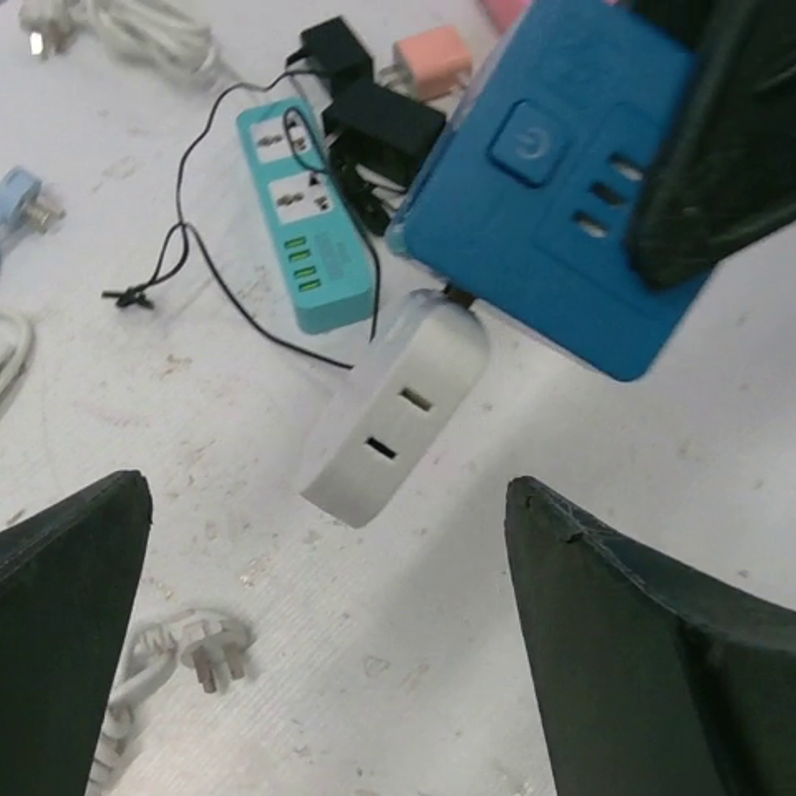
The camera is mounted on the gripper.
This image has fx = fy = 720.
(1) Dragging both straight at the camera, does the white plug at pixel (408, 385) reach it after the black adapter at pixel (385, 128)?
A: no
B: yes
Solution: A: no
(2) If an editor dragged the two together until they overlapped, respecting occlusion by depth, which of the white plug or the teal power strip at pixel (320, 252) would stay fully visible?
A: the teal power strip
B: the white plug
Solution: B: the white plug
